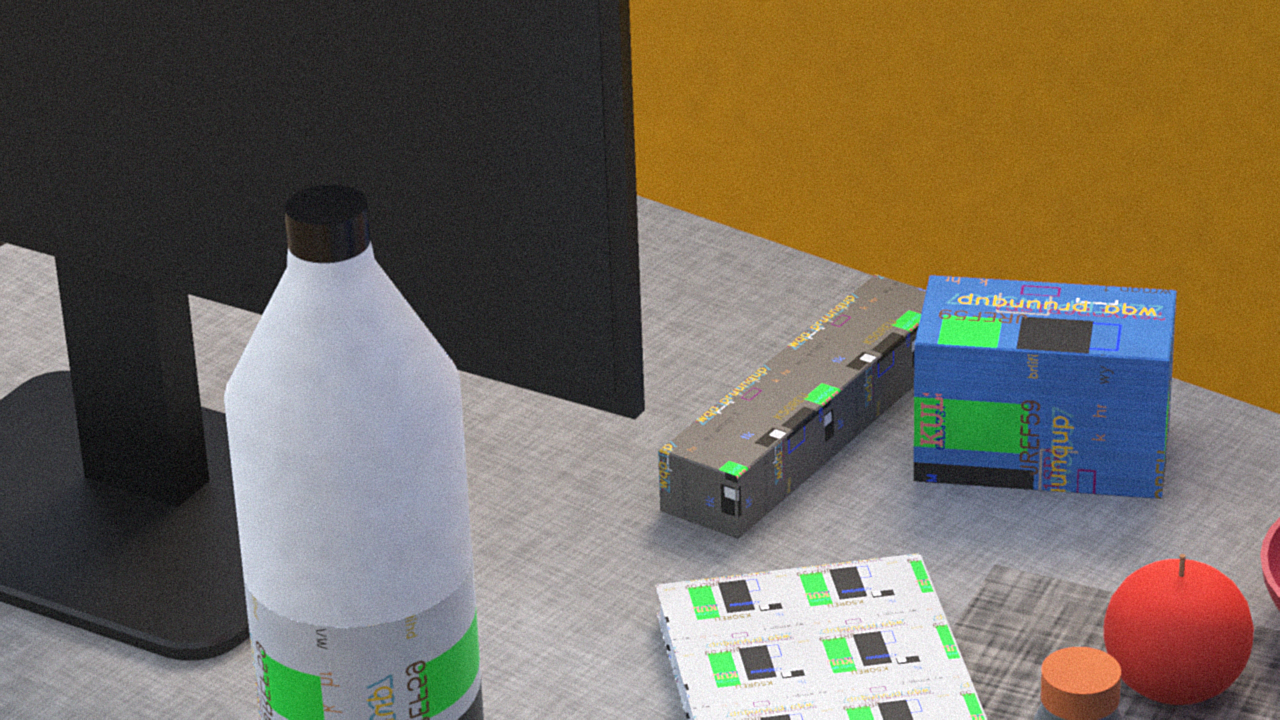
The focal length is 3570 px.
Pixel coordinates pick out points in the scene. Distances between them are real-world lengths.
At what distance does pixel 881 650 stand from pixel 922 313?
19.5 centimetres

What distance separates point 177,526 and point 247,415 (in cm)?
36.0

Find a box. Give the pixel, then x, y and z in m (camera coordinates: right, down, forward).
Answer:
(794,411), at (0.073, 0.024, 1.678)

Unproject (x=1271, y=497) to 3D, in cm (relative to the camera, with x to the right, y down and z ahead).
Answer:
(29.4, 6.4, 166.6)

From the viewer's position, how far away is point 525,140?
144.1 centimetres

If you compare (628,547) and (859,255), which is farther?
(859,255)

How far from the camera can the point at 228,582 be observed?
1617 millimetres

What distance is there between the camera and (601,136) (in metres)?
1.420

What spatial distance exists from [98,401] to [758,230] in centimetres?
68.5

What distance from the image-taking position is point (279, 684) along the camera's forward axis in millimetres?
1364

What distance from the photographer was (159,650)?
5.195ft

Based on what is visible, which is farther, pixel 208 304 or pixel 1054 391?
pixel 208 304

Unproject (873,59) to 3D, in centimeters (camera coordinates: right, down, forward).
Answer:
(14.0, -18.0, 213.6)

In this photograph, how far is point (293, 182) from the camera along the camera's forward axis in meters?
1.519

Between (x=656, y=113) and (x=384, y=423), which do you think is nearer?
(x=384, y=423)

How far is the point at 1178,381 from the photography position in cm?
175.5

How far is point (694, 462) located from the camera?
1.644 metres

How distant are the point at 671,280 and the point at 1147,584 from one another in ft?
1.376
